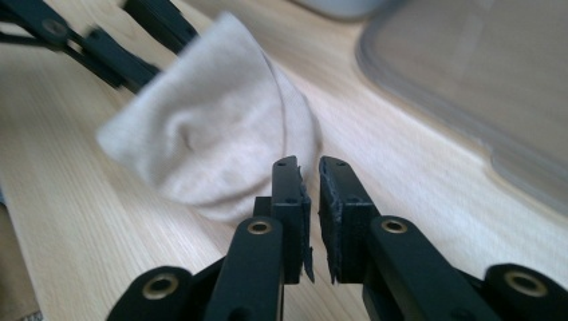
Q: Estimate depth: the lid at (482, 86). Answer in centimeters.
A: approx. 14.7 centimeters
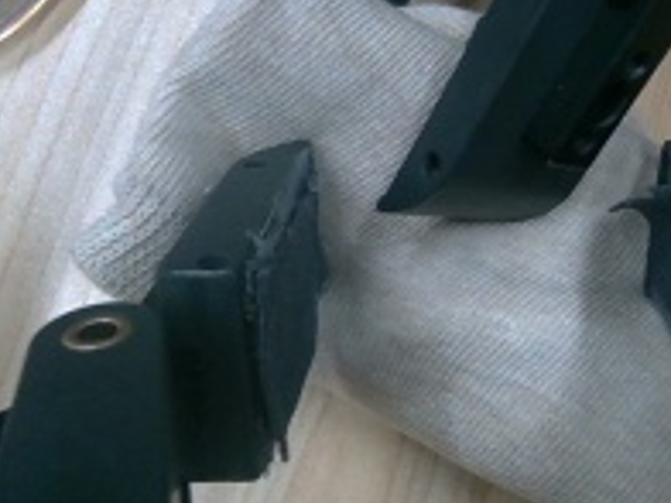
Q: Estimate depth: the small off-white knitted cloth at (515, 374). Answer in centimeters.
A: approx. 10.3 centimeters
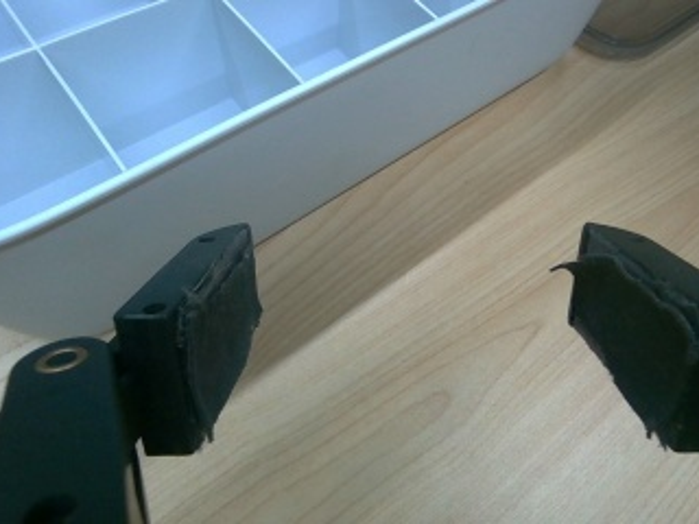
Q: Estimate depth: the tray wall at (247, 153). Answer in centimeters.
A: approx. 13.3 centimeters
